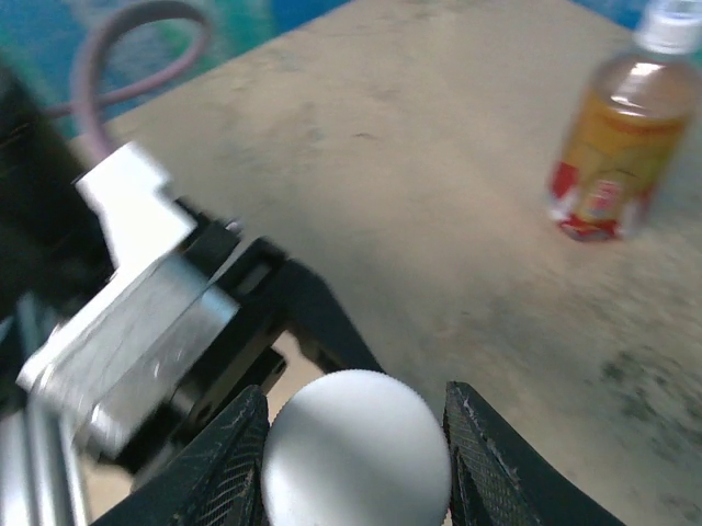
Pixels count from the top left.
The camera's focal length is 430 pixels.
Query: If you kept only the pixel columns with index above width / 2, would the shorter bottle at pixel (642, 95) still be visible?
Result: yes
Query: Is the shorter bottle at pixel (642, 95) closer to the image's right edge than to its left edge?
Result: yes
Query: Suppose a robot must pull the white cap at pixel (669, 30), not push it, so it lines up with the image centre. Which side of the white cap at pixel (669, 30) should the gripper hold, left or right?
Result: left
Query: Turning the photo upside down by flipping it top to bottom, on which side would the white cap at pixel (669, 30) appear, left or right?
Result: right
